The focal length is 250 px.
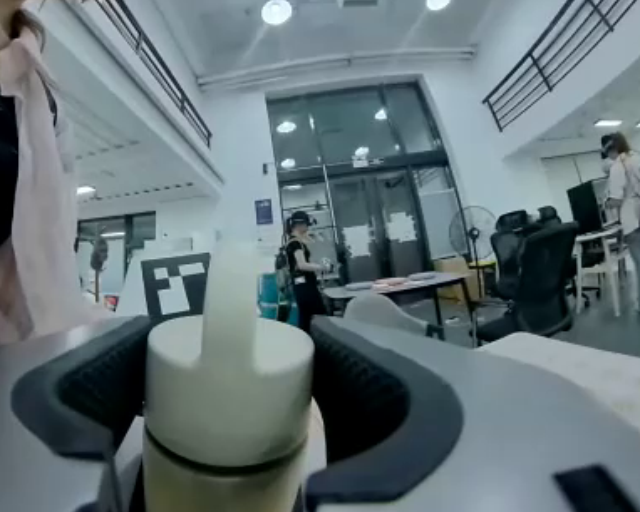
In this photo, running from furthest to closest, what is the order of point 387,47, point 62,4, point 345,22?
point 387,47, point 345,22, point 62,4

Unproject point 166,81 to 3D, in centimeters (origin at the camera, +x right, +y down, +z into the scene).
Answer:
(-193.3, -232.4, 239.5)

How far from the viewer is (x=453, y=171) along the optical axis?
16.077ft

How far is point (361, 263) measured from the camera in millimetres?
4753

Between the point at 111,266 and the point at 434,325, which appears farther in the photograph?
the point at 111,266

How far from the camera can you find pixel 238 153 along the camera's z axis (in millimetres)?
4283

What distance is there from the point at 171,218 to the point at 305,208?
2543mm

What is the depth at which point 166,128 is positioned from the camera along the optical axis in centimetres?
204.9

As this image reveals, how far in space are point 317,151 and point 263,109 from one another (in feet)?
4.49

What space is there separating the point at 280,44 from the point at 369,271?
15.386 feet

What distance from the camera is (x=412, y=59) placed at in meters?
4.63

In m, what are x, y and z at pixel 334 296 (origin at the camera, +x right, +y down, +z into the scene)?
(0.113, 0.316, 2.058)

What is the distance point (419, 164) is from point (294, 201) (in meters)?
2.61

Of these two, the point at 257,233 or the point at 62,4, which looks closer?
the point at 62,4

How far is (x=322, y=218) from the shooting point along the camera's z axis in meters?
4.63

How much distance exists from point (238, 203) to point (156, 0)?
12.076ft

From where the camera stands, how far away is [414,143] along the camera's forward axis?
5008mm

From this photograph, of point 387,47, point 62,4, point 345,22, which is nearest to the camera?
point 62,4

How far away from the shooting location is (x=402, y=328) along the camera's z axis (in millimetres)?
1453

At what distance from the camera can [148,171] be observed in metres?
3.14

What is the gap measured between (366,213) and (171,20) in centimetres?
478.2

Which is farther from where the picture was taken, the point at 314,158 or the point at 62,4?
the point at 314,158

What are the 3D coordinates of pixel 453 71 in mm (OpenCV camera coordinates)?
(3302, -3805, 4791)
